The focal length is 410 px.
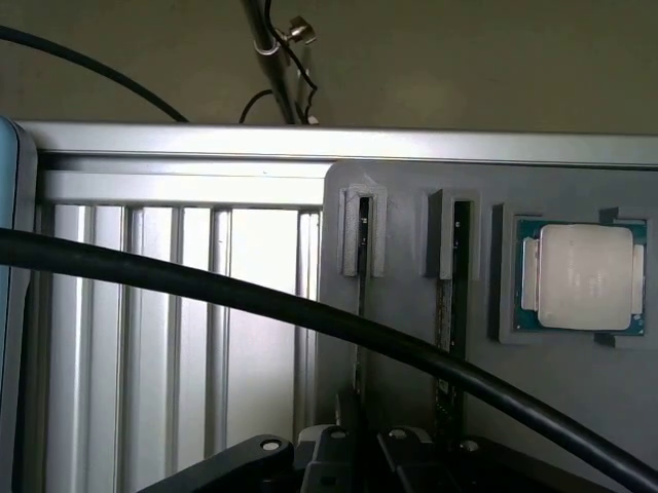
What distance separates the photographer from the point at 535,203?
172mm

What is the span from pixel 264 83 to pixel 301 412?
3.384 feet

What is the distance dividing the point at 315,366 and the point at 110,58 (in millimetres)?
1198

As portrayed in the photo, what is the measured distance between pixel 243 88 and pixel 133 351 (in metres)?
1.007

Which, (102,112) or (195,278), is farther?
(102,112)

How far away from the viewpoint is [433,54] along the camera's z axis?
1.068 meters

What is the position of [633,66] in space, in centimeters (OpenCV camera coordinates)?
(81.3, -49.3, 106.5)

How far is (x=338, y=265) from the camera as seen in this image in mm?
168

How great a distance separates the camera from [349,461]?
94 millimetres

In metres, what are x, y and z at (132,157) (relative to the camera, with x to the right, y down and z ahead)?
(-0.090, -0.043, 0.185)

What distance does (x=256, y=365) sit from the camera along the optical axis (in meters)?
0.182

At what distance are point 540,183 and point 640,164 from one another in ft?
0.161

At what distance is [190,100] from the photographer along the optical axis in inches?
41.61

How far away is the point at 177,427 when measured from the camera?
181 mm

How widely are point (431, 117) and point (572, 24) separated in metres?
0.463

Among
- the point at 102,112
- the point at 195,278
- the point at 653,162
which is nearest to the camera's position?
the point at 195,278

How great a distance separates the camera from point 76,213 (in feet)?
0.599

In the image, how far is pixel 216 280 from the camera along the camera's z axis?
0.089m

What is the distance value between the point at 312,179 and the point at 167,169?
0.067 meters

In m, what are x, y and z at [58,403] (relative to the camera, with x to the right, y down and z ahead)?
(-0.121, 0.068, 0.179)

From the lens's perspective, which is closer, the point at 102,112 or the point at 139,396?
the point at 139,396

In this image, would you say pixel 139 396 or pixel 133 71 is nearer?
pixel 139 396

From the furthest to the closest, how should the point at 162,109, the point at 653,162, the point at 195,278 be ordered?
the point at 162,109, the point at 653,162, the point at 195,278
